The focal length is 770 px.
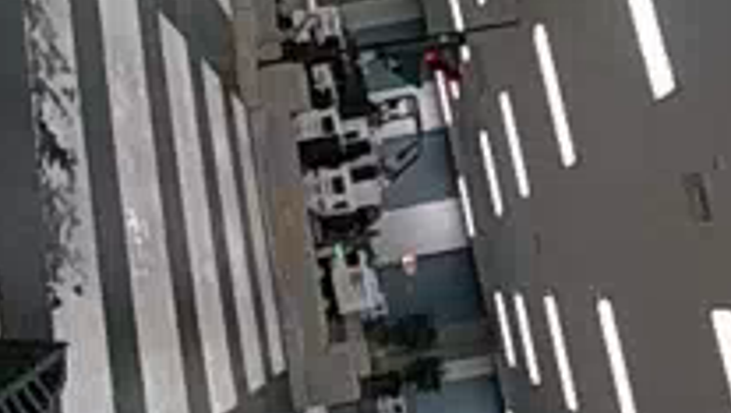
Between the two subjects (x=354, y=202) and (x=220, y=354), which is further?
(x=354, y=202)

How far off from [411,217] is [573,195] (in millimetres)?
8516

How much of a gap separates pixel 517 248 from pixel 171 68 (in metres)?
6.732

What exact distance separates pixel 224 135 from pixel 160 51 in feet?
4.733

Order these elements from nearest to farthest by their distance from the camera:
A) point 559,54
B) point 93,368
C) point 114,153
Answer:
point 93,368 < point 114,153 < point 559,54

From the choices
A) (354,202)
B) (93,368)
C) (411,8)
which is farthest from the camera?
(411,8)

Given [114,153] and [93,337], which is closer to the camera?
[93,337]

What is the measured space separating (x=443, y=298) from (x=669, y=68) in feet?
36.410

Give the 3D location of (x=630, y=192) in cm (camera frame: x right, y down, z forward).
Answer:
(177.4, -10.2, 520.5)

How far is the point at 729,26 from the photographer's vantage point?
3375 millimetres

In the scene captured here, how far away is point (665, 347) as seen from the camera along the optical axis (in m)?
5.158

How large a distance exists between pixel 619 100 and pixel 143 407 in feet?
11.635

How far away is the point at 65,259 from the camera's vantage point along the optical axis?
2.537 meters

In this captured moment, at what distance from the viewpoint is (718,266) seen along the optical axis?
4.058 metres

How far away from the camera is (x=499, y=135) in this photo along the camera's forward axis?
32.325ft

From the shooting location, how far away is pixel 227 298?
477.4cm

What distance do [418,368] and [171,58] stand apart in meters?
11.433

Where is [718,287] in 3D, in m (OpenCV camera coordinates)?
(1.851, 0.420, 4.119)

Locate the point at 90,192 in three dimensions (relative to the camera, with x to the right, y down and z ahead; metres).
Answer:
(-1.025, -0.054, 2.828)

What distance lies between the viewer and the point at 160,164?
378.5cm

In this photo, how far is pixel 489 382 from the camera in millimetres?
14891

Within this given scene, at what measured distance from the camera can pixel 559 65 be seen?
6.315 metres
